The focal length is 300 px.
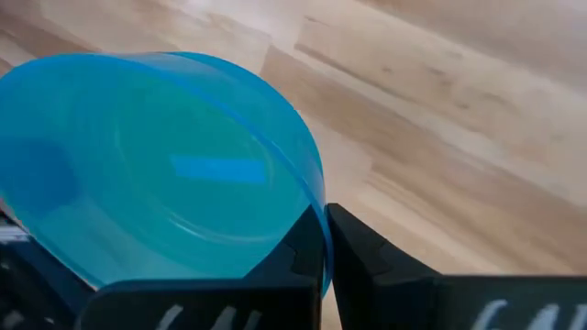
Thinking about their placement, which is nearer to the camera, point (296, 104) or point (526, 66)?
point (526, 66)

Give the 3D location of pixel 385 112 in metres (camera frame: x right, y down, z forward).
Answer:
(0.064, -0.039, 0.219)

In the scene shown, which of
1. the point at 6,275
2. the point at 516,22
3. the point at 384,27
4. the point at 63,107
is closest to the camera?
the point at 63,107

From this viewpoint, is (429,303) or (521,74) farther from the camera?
(521,74)

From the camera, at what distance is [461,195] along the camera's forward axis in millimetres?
214

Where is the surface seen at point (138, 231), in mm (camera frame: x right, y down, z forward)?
(-74, 30, 134)

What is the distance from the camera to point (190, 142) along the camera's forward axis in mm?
122

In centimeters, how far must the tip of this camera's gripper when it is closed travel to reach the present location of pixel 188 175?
6.5

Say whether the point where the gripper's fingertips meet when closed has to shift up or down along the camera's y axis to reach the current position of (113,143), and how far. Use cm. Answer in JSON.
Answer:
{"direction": "up", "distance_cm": 2.7}

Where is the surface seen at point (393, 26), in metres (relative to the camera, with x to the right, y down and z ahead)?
(0.063, -0.094, 0.200)

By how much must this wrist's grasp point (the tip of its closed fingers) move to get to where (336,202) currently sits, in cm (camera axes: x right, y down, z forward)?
(2.1, 1.4, 14.9)

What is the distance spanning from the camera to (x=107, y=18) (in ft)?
1.006

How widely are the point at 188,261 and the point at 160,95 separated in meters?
0.075

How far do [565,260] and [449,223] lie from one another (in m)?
0.073

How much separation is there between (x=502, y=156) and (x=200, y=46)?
0.257 metres

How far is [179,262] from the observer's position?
0.447 ft

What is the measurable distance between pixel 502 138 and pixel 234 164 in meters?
0.175

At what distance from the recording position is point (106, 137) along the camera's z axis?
0.119 metres

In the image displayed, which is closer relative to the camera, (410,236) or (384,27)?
(384,27)

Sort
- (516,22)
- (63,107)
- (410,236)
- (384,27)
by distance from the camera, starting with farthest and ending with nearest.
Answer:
(410,236) → (384,27) → (516,22) → (63,107)

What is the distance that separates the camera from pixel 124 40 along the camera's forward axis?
1.005ft

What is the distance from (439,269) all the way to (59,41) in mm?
475

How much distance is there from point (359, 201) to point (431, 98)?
97 millimetres

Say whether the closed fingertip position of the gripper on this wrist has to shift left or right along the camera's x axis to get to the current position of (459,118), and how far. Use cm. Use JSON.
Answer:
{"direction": "right", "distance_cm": 9.8}

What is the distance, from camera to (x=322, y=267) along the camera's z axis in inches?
2.63

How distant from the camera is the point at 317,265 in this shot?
0.063 metres

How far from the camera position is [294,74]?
239 millimetres
